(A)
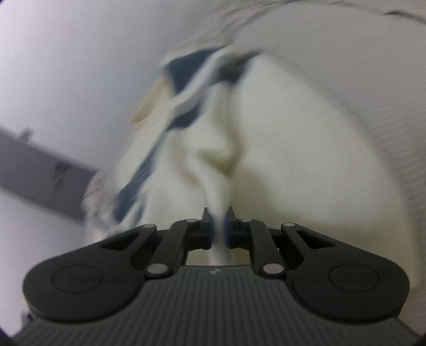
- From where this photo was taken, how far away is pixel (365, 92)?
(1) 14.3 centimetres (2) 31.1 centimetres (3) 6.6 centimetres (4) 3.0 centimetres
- (1)
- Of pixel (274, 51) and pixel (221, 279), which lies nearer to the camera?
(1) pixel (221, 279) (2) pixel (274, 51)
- (1)
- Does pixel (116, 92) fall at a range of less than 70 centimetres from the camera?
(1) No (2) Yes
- (1)
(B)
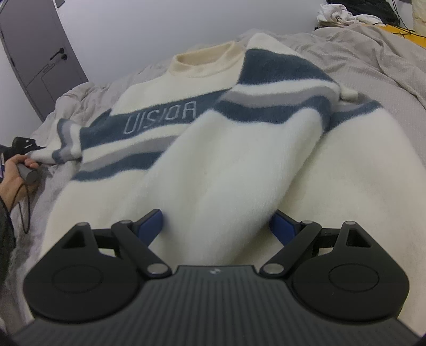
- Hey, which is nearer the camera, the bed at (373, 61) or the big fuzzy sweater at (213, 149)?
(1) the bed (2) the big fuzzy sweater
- (2)
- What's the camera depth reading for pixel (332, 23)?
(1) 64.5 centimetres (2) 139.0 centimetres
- (1)
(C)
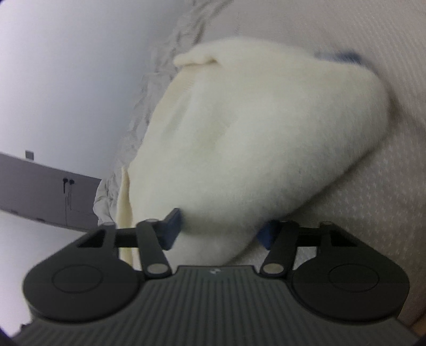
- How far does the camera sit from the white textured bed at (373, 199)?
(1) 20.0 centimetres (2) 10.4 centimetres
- (2)
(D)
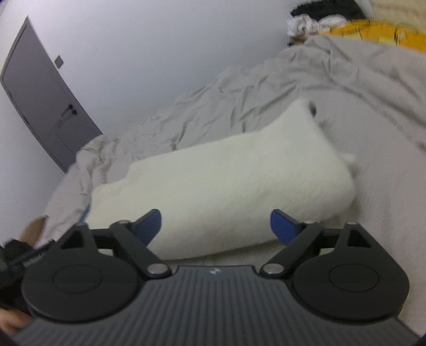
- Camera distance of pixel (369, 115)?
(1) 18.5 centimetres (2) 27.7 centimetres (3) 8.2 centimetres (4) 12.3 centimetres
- (2)
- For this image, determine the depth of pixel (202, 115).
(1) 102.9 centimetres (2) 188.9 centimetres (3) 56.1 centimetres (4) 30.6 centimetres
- (3)
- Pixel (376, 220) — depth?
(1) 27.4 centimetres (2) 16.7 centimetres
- (2)
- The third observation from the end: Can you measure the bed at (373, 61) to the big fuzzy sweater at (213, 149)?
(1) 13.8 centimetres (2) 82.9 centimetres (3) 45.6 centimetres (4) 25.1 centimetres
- (3)
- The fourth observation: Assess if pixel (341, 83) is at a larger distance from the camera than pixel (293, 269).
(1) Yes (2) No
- (1)
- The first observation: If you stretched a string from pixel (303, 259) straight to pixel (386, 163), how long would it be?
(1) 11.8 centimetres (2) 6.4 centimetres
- (1)
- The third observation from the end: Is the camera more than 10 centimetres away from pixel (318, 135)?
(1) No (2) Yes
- (2)
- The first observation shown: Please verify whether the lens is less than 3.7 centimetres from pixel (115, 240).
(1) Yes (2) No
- (2)
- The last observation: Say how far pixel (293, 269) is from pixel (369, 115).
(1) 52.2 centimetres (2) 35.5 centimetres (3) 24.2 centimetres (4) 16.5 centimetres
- (2)
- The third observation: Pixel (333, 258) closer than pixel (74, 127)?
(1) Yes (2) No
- (1)
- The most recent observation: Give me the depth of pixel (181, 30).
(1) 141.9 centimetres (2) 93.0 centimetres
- (2)
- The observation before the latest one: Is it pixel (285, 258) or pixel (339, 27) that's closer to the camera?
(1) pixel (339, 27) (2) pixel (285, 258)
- (2)
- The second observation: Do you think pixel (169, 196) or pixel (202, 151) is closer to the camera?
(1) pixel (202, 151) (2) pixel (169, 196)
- (2)
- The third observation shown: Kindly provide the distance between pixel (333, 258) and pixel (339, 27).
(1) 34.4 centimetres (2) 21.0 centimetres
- (2)
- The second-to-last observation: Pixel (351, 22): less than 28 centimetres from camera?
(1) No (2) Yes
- (2)
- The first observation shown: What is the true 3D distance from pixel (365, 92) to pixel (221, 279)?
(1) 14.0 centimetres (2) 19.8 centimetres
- (2)
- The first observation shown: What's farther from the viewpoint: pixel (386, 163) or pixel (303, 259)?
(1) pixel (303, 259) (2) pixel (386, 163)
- (2)
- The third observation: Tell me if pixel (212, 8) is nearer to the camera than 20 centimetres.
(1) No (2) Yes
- (1)
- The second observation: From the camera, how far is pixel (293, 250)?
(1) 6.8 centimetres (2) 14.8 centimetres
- (1)
